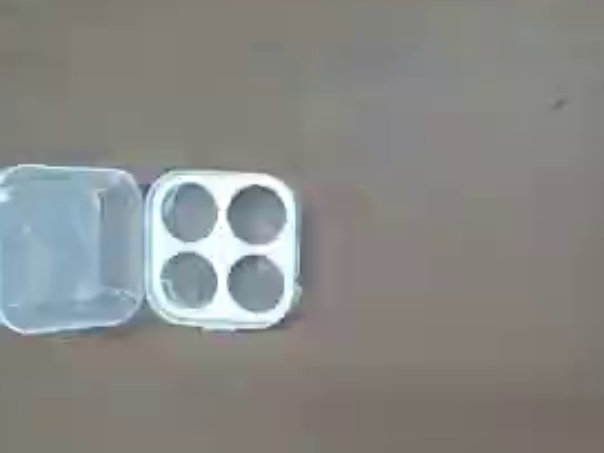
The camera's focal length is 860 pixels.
Operator: If I'm looking through this camera, how far away is the bench located at (471,25) in inches? Leave out the unit.
Robot: 23.0
Operator: what is distance of point (431,398) to the camera
Answer in inches. Leave out the unit.
Robot: 23.4
Operator: How far off is point (216,356) from whoever took this picture in inches? Leave out the unit.
Robot: 24.8
